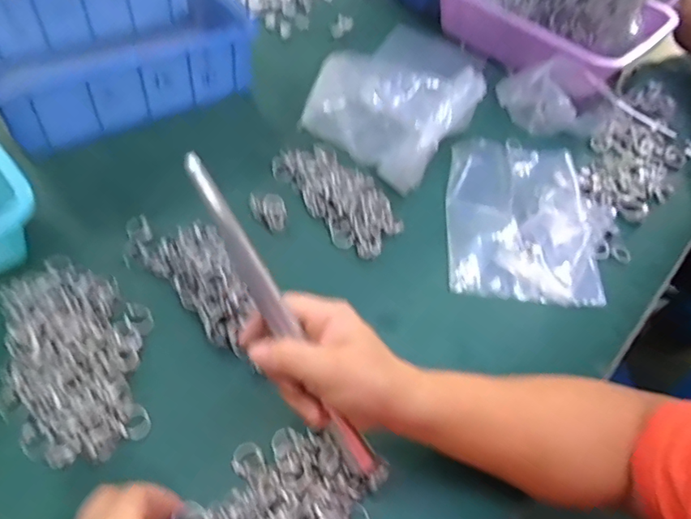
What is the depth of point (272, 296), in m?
0.322
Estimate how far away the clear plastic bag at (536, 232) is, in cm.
53.9
